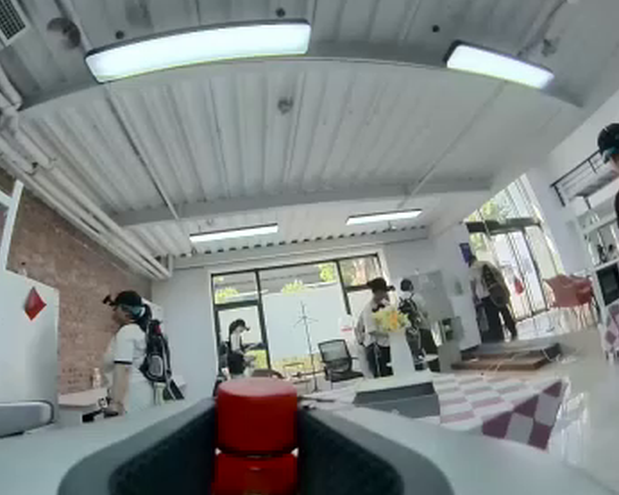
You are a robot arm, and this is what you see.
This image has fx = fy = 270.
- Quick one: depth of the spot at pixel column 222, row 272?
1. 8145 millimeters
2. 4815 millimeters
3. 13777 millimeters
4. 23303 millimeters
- 2.
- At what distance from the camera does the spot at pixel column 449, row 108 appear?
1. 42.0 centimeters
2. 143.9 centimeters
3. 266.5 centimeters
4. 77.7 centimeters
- 3.
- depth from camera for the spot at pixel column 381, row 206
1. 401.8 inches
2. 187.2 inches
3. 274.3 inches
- 2.
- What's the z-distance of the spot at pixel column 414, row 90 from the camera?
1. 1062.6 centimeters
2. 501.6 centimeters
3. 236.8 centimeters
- 3.
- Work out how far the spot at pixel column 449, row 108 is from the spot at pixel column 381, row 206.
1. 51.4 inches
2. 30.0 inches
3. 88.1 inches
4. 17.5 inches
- 3.
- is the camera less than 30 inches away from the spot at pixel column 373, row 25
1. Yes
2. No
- 2.
